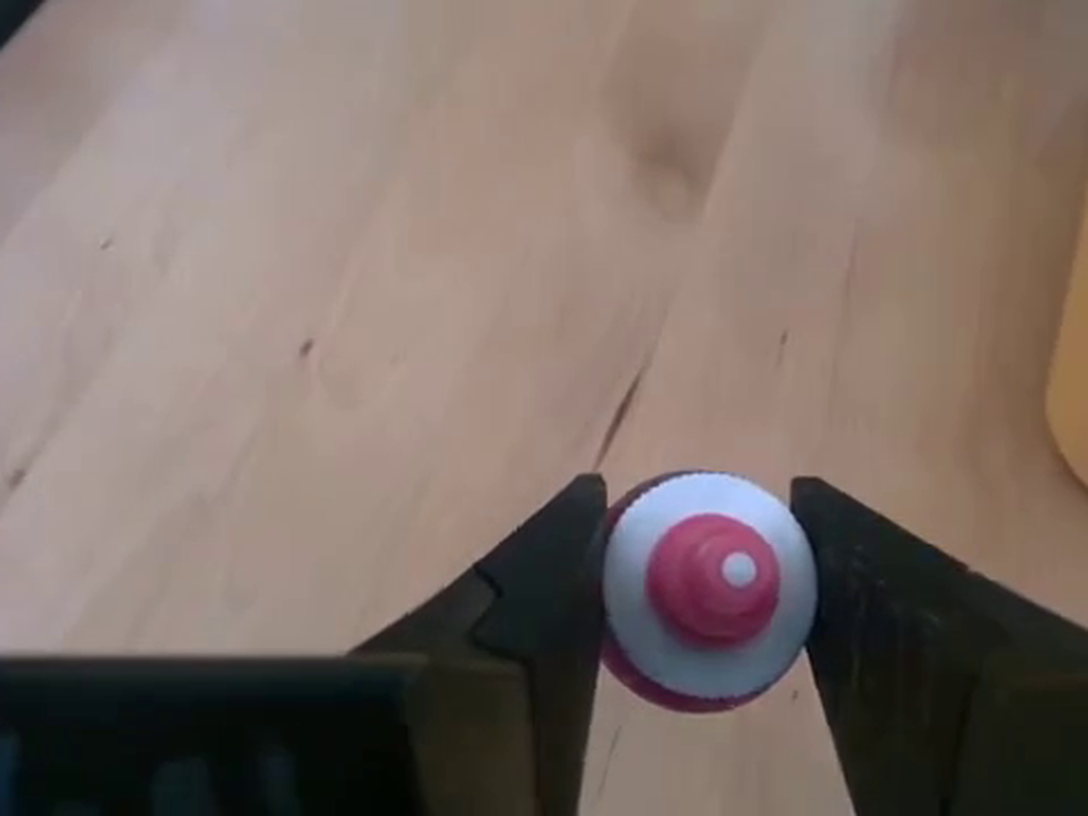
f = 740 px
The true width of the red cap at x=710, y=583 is 0.6 inches.
